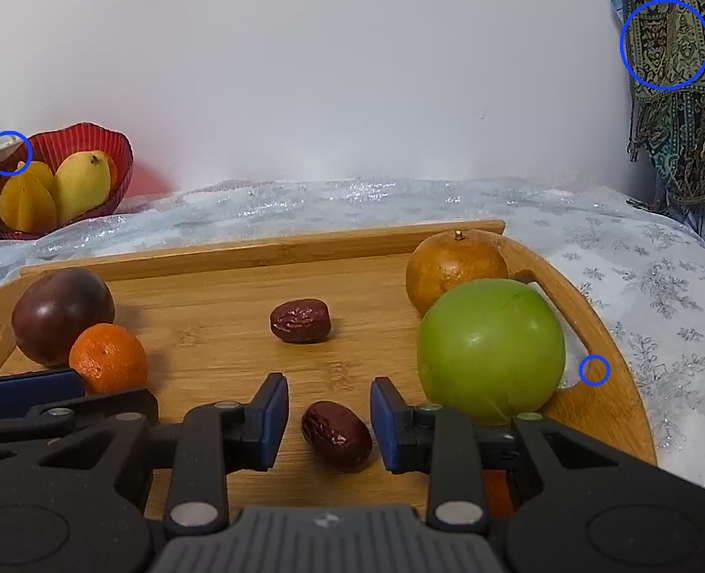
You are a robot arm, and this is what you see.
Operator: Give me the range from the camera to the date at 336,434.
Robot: approx. 16.0 cm
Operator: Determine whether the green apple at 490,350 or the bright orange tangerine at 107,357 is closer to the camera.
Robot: the green apple
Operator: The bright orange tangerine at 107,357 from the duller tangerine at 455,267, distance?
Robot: approx. 17.2 cm
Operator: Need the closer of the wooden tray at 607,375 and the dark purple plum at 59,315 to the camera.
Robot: the wooden tray
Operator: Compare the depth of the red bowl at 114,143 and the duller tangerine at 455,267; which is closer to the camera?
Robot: the duller tangerine
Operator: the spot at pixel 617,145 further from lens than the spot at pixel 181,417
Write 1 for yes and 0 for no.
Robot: 1
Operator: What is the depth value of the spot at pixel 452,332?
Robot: approx. 16.0 cm
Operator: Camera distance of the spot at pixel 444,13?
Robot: approx. 50.9 cm
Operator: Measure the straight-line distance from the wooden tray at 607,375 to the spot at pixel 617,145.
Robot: approx. 57.1 cm
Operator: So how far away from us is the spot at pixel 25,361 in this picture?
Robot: approx. 22.7 cm
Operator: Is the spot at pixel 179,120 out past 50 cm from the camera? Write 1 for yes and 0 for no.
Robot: 1
